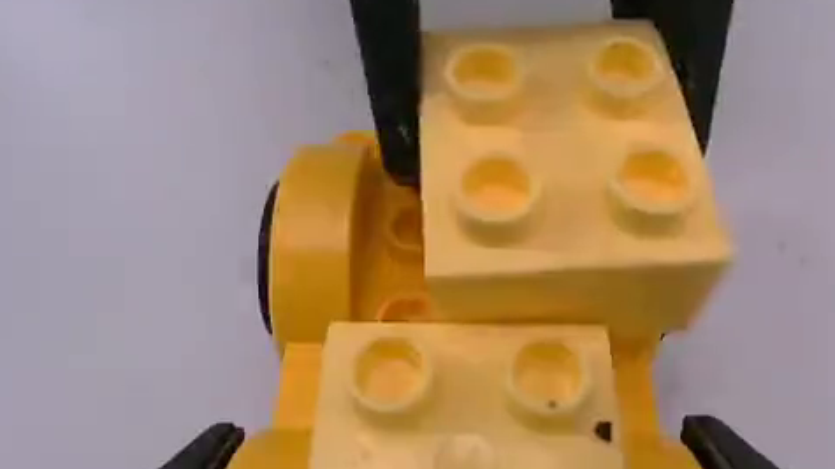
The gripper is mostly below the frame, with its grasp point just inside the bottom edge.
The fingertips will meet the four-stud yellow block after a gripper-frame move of 1.1 cm to the right, 4.3 cm up and 0.6 cm forward.
